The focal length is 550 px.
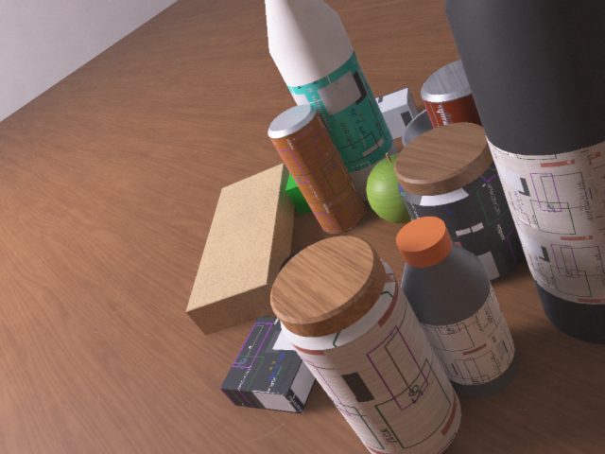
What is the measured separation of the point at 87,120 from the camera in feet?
5.221

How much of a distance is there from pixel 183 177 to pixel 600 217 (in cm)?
72.1

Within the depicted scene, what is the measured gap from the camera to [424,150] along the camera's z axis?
1.382ft

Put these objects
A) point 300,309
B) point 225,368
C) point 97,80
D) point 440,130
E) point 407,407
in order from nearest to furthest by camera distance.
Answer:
1. point 300,309
2. point 407,407
3. point 440,130
4. point 225,368
5. point 97,80

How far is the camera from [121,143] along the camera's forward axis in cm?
124.7

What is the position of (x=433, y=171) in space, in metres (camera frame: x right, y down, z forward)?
(0.094, -0.040, 0.395)

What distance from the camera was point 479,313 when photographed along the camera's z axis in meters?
0.330

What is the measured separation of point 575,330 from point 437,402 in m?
0.111

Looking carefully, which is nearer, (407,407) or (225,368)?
(407,407)

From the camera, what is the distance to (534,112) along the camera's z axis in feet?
0.879

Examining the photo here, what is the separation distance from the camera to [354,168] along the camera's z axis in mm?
590

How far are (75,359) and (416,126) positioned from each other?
0.481 meters

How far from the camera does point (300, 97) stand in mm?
555

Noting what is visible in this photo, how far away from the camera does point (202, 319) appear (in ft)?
1.798

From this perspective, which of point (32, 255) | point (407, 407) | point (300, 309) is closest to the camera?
point (300, 309)

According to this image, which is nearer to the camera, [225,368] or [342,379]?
[342,379]

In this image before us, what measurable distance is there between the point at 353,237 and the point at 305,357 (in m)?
0.072

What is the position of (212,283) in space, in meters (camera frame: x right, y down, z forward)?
(-0.091, 0.057, 0.559)

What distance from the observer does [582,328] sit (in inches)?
14.14

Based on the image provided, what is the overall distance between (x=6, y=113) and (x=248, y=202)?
215.9 centimetres

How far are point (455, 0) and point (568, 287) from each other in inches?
7.37

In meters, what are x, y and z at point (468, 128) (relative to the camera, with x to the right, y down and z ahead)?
(0.125, -0.075, 0.417)
